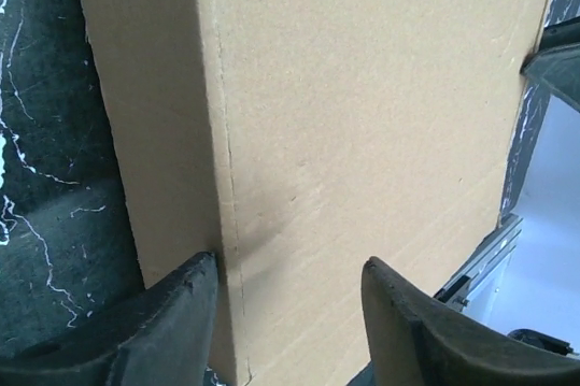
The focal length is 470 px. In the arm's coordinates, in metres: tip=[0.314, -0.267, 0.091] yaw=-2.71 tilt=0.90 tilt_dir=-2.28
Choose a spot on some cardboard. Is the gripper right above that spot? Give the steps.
Cardboard: at (308, 66)
Going straight down, the gripper lands at: (263, 249)
Gap right in the picture ≈ 0.022 m
Gap up in the picture ≈ 0.056 m
Picture right, in the arm's axes = (cos(yaw), sin(yaw)) = (cos(-2.71), sin(-2.71)) = (-0.908, -0.418)
Picture up, in the arm's axes = (-sin(yaw), cos(yaw)) = (0.418, -0.908)
Move = gap right × picture right + gap up × picture up = 0.022 × (-0.908, -0.418) + 0.056 × (0.418, -0.908) = (0.003, -0.060) m
Goal = tip + move = (0.314, -0.267) + (0.003, -0.060) = (0.317, -0.327) m
Distance to move = √(0.003² + (-0.060)²) = 0.060 m
Lined up (within 0.02 m)? 0.060 ≥ 0.02, so no
